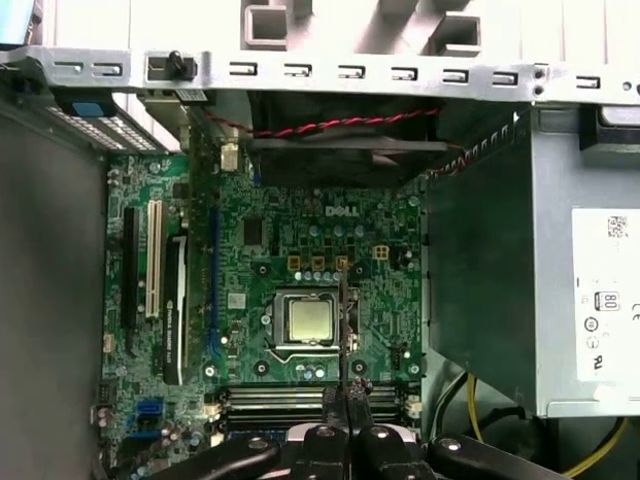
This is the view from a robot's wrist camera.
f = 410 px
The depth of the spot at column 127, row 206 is 0.314 metres.
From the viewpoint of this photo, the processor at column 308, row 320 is 0.312 metres away.
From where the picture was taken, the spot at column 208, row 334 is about 0.294 metres away.
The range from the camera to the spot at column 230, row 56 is 0.165 metres.
